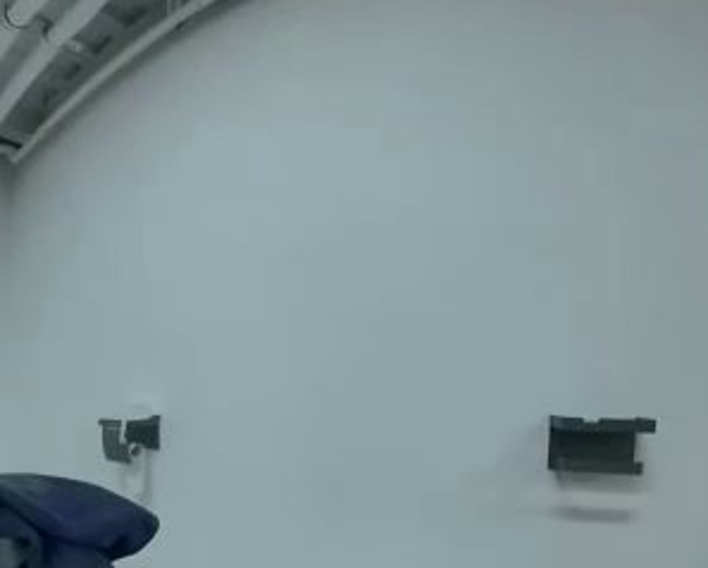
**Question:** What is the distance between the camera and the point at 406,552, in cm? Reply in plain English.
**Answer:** From the lens, the point at 406,552 is about 63.2 cm away.

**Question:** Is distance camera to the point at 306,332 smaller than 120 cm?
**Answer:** Yes.

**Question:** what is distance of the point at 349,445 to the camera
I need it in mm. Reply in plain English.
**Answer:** The point at 349,445 has a depth from the camera of 729 mm.

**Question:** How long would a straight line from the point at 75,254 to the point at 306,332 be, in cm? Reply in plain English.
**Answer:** The distance separating the point at 75,254 and the point at 306,332 is roughly 102.3 cm.

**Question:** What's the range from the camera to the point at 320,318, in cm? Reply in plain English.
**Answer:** The point at 320,318 sits 82.6 cm from the camera.

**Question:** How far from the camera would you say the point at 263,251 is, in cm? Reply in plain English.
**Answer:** The distance from the camera to the point at 263,251 is 91.3 cm.

